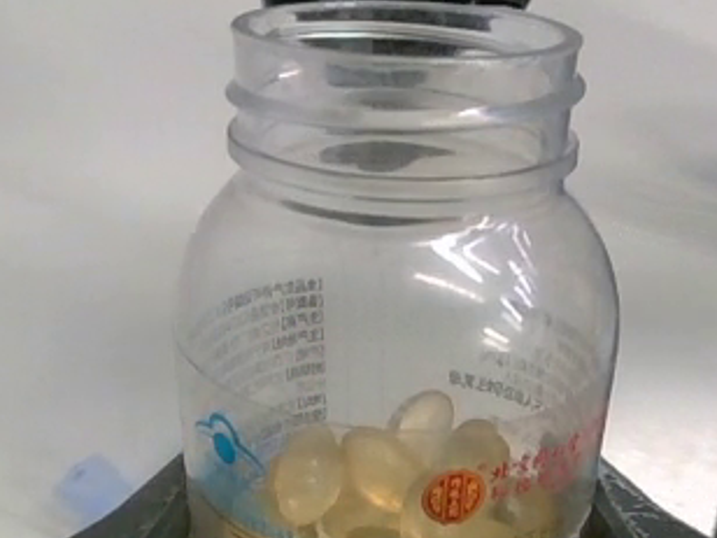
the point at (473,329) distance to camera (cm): 8.9
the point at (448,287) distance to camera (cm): 8.8
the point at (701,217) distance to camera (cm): 53.4
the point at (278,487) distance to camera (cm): 9.6
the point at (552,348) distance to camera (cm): 9.3
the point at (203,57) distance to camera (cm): 60.6
